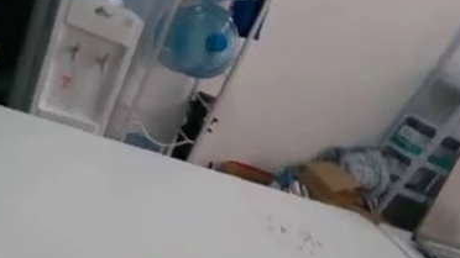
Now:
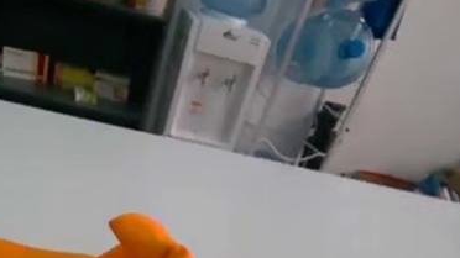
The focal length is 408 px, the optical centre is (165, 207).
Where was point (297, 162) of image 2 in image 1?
[170, 148]
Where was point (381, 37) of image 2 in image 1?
[245, 36]
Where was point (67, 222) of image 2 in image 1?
out of view
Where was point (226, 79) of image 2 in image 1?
[98, 57]
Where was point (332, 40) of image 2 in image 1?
[202, 32]
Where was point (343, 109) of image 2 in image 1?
[212, 100]
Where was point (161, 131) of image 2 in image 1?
[30, 104]
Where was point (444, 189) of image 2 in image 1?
[296, 182]
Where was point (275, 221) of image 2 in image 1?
[80, 192]
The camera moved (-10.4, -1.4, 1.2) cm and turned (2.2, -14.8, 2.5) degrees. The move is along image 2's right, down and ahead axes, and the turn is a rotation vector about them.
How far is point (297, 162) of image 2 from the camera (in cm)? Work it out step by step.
Match in image 1: (170, 148)
Lens distortion: small
Without the rotation = (170, 148) rotated by (-2.2, 14.8, -2.5) degrees = (275, 160)
Disparity in x = 275 - 297 = -22 px
Pixels from centre = 275 - 165 = 110 px
Depth = (focal length * move right - pixels from centre * move ahead) / disparity = (408 * (-10.4) - 110 * 1.2) / (-22) = (-4243.2 - 132) / (-22) = -4375.2 / (-22) = 198.9 cm
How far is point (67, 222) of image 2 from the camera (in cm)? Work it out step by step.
Match in image 1: out of view, so can't triangulate
Estimated depth ~ 37.7 cm
